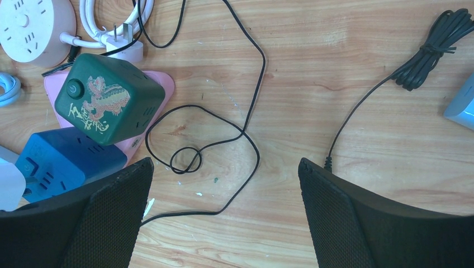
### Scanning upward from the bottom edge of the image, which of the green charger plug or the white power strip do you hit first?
the green charger plug

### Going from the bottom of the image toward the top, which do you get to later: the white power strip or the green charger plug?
the white power strip

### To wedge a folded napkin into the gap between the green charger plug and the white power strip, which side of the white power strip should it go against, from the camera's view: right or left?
right

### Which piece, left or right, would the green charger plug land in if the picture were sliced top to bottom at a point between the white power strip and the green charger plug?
right

